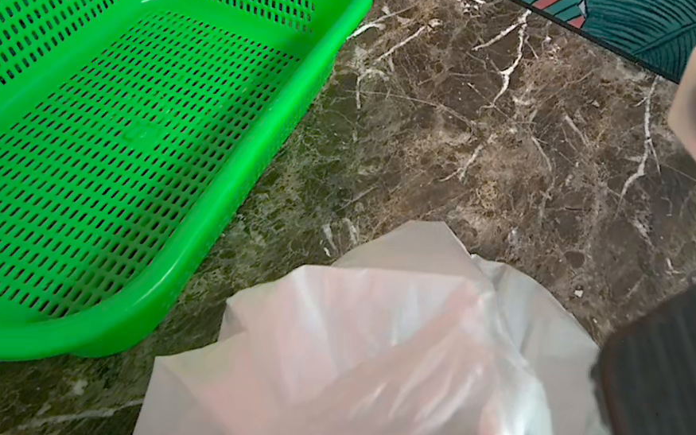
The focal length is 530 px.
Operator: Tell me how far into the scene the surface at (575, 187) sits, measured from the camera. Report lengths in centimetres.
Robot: I'd say 46.6cm.
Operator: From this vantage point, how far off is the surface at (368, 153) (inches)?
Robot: Maybe 19.2in.
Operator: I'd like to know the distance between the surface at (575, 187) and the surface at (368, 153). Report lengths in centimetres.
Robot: Roughly 19.3cm.
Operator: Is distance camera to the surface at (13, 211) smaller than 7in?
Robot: No
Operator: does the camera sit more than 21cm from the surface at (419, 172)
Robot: Yes
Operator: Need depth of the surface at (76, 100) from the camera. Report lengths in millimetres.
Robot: I'd estimate 510mm.
